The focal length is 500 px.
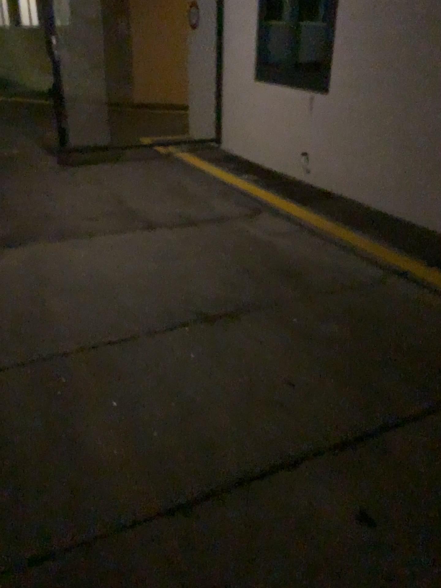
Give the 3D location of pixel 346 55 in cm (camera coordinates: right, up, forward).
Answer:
(119, 217, 464)

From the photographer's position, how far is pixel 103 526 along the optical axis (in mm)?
1603

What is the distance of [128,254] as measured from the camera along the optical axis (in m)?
3.86

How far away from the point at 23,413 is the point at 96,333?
0.70 metres

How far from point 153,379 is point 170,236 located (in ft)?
7.03

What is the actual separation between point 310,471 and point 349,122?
3798 millimetres

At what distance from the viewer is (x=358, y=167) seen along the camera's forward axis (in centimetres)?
475

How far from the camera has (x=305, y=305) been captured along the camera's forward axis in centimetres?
306

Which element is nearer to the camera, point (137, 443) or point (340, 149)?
point (137, 443)

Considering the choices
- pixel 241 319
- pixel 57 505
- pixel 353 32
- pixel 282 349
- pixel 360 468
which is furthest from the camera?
pixel 353 32

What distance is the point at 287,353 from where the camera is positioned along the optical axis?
8.36ft

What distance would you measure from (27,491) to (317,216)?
370 centimetres

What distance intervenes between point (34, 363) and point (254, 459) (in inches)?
49.4

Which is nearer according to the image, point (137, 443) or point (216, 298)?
point (137, 443)

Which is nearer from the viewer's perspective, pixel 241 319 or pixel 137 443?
pixel 137 443

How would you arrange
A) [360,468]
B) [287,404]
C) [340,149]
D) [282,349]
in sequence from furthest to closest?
[340,149] → [282,349] → [287,404] → [360,468]

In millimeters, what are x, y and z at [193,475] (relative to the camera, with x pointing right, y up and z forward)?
(-97, -682, 1799)

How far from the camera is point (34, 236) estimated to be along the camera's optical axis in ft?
14.1

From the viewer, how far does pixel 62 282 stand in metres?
3.37

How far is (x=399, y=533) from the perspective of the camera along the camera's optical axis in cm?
159

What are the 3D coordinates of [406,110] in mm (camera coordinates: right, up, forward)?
(1555, 1475, 4125)

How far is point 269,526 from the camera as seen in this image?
160cm

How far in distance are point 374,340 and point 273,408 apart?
2.78 ft
